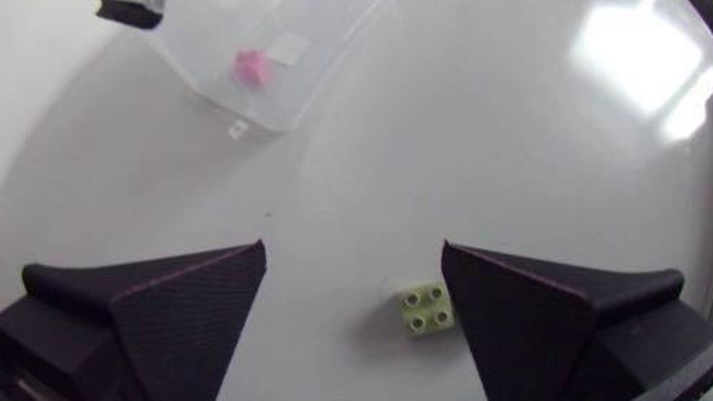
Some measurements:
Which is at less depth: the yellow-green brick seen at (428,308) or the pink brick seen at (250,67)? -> Pretty sure it's the yellow-green brick.
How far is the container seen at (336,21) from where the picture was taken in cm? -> Looks like 31.6cm.
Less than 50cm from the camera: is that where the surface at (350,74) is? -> Yep
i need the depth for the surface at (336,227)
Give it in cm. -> Somewhere near 24.0cm.
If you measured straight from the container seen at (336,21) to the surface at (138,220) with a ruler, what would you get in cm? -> Looks like 29.5cm.
